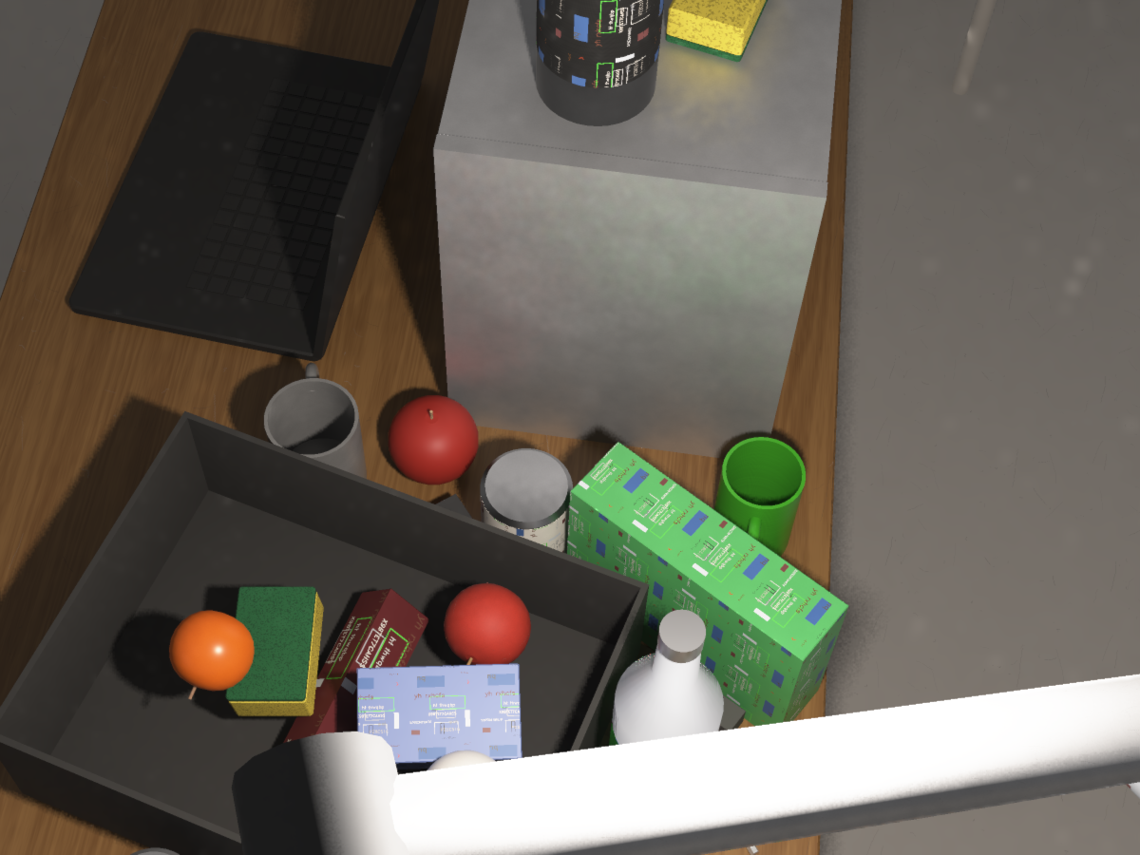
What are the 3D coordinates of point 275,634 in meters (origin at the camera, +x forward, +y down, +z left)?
(1.363, 0.159, 0.226)

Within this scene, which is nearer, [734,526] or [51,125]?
[734,526]

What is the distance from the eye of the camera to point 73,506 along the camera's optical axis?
151.4 centimetres

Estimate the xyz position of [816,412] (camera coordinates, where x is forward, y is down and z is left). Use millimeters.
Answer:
(1585, -13, -220)

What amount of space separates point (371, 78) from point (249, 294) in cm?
28.5

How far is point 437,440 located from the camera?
148.0cm

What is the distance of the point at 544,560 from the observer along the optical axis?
4.524 feet

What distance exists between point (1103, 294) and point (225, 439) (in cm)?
172.5

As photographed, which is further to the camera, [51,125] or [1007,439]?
[51,125]

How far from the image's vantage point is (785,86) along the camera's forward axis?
1.298 m

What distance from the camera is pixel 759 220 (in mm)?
1275

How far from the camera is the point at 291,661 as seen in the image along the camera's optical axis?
1.351 meters

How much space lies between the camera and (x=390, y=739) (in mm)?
1295

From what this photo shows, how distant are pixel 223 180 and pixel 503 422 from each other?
38.2 centimetres

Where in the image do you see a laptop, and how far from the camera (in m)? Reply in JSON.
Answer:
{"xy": [254, 192], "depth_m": 1.683}

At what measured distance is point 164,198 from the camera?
1678mm

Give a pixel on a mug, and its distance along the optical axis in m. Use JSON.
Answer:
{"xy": [762, 484], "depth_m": 1.507}

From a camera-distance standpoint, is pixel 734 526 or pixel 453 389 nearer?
pixel 734 526

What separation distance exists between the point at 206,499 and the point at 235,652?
0.246m
